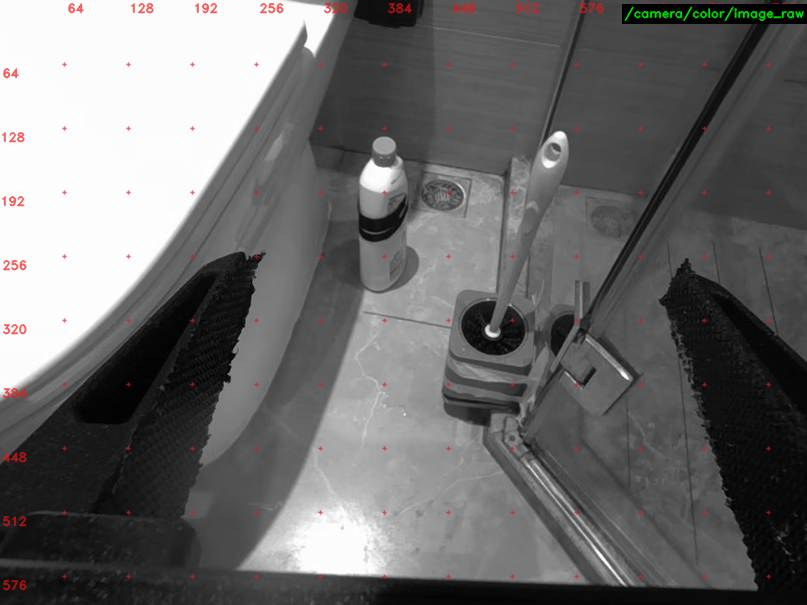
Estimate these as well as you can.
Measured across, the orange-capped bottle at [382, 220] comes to 0.070 m.
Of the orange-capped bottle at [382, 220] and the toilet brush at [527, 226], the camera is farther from the orange-capped bottle.
